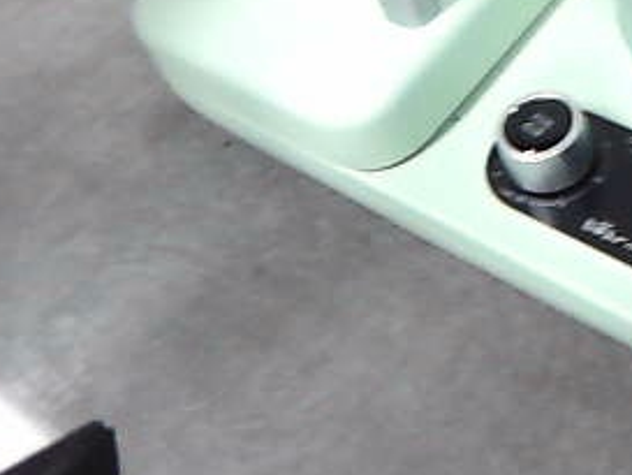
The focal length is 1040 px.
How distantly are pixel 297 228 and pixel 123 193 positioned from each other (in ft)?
0.35

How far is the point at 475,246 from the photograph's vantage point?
380mm

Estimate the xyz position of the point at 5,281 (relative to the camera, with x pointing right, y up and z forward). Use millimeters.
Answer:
(-148, -21, 546)

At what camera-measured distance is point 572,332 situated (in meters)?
0.40

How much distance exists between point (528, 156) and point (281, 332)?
149 millimetres

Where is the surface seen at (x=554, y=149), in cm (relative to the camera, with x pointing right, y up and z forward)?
(8.2, 3.1, 35.5)

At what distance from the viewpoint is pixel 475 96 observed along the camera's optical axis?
414 millimetres

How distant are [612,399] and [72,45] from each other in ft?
1.32

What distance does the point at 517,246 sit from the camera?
363 mm

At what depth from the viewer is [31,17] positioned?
67.4cm

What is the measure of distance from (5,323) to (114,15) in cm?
20.8

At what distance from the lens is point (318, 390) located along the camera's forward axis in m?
0.43

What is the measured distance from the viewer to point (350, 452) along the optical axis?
0.41 m

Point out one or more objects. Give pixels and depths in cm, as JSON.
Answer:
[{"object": "grey table", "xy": [322, 413], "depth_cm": 42.5}]

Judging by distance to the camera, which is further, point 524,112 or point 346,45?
point 346,45

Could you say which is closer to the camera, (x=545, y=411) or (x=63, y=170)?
(x=545, y=411)

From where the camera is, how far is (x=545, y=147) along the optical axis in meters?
0.36

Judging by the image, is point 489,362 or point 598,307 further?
point 489,362
